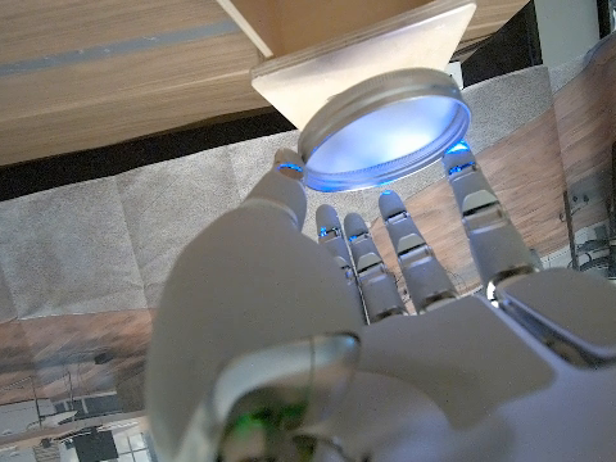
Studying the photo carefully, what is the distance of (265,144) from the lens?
523 mm

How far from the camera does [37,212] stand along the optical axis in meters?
0.527

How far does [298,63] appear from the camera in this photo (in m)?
0.197

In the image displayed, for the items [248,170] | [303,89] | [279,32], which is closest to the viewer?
[279,32]

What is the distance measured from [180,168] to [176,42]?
235mm

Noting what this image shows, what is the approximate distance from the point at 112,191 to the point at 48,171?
0.144m

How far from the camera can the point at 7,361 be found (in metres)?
0.538

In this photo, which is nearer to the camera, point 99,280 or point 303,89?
point 303,89

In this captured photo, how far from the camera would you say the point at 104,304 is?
1.758ft

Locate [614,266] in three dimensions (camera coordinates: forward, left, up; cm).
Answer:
(53.0, -59.5, -6.4)

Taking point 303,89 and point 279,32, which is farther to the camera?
point 303,89

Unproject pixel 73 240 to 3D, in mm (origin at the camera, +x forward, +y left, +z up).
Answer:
(530, 424, -17)

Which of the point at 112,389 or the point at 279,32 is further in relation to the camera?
the point at 112,389

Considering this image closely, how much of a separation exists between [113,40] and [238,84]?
168 mm

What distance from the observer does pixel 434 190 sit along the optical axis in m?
0.535

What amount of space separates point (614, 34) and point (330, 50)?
0.680 metres

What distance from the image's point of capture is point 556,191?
0.553 meters

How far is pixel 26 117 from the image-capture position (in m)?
0.410

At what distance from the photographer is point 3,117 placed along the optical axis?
39.9 centimetres

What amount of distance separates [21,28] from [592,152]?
0.908 meters

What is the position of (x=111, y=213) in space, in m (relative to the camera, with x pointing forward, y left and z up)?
(0.530, 0.357, 0.028)

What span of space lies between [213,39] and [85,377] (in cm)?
59.1

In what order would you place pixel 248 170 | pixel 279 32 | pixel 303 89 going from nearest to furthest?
pixel 279 32 → pixel 303 89 → pixel 248 170
